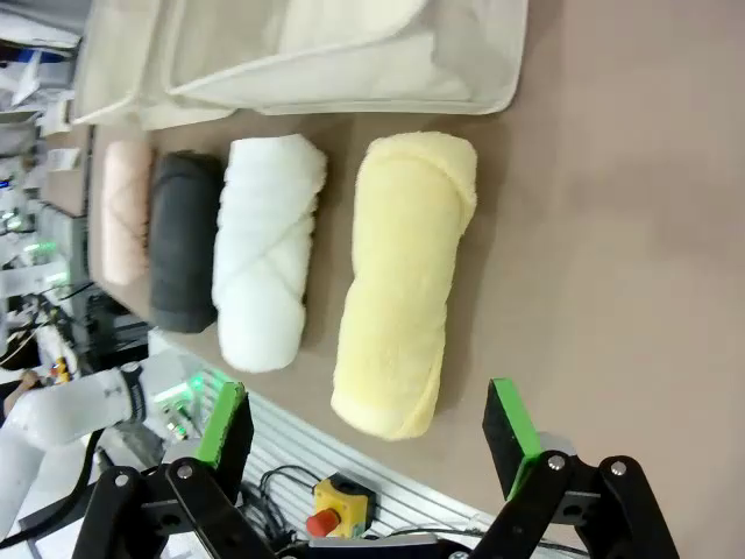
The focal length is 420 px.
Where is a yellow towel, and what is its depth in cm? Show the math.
Location: (402, 285)
Edge pixels: (353, 279), (450, 290)
Apparent span = √((450 − 353)² + (290 − 279)²) = 98 px
True span ≈ 6.6 cm
Distance = focal length × true span / apparent span = 420 × 6.6 / 98 = 28.3 cm
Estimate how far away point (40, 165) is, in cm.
195.2
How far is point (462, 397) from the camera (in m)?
0.325
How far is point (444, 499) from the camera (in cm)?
52.4
